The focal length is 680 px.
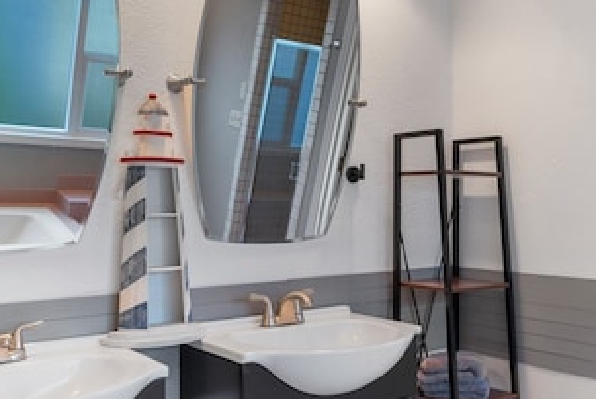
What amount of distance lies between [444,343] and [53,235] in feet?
5.19

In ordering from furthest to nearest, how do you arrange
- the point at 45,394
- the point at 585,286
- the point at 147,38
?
the point at 585,286 → the point at 147,38 → the point at 45,394

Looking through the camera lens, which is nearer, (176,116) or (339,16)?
(176,116)

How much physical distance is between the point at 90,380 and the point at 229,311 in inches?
22.2

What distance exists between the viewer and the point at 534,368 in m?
2.40

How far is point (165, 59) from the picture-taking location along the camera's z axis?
76.1 inches

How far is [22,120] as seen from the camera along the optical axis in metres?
1.70

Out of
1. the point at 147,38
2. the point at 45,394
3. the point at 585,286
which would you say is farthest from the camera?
the point at 585,286

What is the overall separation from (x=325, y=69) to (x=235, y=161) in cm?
46

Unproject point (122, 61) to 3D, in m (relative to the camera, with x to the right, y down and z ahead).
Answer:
(-0.47, -0.37, 1.84)

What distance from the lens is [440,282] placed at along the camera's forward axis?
2.49 m

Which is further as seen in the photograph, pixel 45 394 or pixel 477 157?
pixel 477 157

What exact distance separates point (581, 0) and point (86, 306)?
6.02 feet

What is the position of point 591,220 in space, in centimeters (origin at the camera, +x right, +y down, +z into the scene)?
(96, 7, 225)

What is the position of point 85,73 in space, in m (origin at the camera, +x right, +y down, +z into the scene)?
(-0.55, -0.33, 1.77)

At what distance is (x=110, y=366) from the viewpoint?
5.21ft

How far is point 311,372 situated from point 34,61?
1048mm

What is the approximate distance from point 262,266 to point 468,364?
0.80 meters

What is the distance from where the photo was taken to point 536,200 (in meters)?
2.41

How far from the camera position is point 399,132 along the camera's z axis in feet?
8.22

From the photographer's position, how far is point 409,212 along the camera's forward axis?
2530 millimetres

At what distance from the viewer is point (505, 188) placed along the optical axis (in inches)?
98.4

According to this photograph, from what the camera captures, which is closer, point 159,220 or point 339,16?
point 159,220
